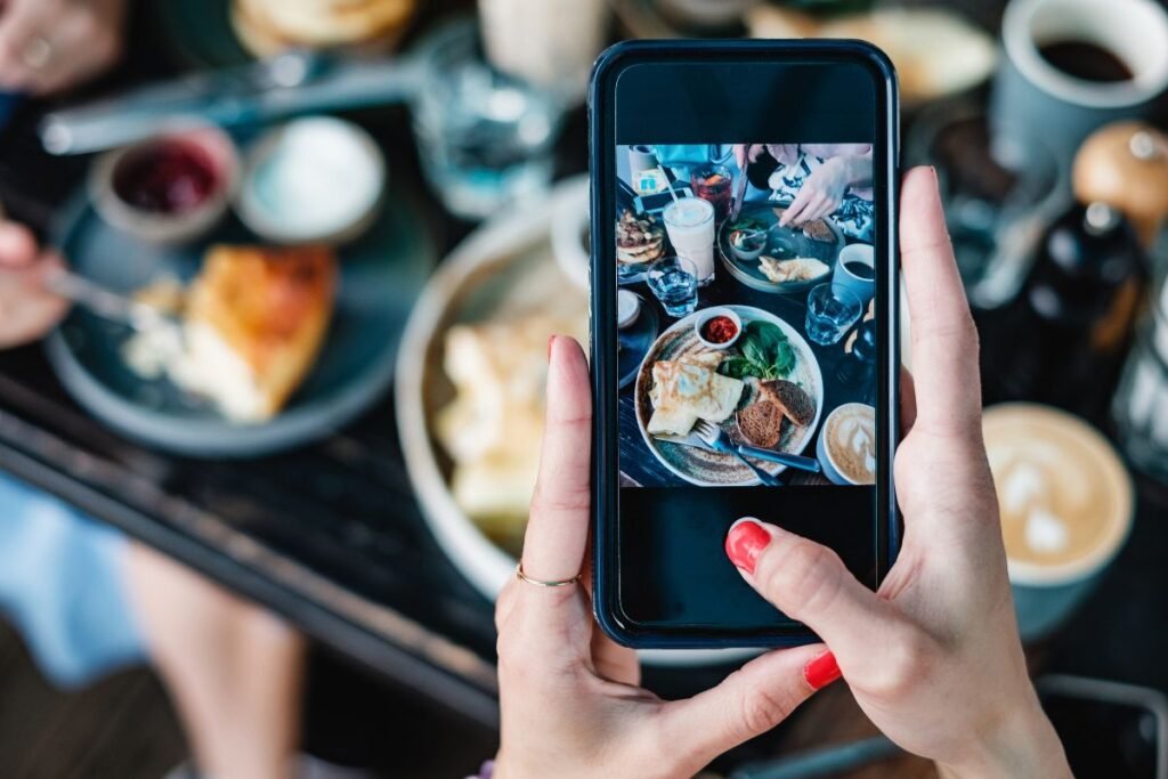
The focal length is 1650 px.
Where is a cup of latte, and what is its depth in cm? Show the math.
Pixel: (1055, 508)
Edge pixels: (1043, 405), (1064, 621)
Size in the image = √((1064 − 1043)² + (621 − 405)²) = 217 px
Real size ≈ 10.5 cm
Depth = focal length × real size ÷ size in the image = 1650 × 10.5 ÷ 217 = 79.8 cm
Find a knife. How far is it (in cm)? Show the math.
Pixel: (233, 97)
Edge pixels: (40, 132), (419, 69)
Size in the image = √((419 − 40)² + (132 − 69)²) = 384 px
Real size ≈ 21.9 cm
Depth = focal length × real size ÷ size in the image = 1650 × 21.9 ÷ 384 = 94.1 cm
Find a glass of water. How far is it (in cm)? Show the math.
Pixel: (479, 128)
Edge pixels: (441, 30), (509, 202)
Size in the image = √((509 − 441)² + (202 − 30)²) = 185 px
Real size ≈ 10.4 cm
Depth = focal length × real size ÷ size in the image = 1650 × 10.4 ÷ 185 = 92.8 cm
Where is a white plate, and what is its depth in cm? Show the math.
Pixel: (431, 391)
Edge pixels: (448, 258), (645, 662)
Size in the image = √((645 − 448)² + (662 − 258)²) = 449 px
Real size ≈ 23.8 cm
Depth = focal length × real size ÷ size in the image = 1650 × 23.8 ÷ 449 = 87.5 cm
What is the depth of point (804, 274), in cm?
66.2
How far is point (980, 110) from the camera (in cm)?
92.7
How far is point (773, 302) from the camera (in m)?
0.659
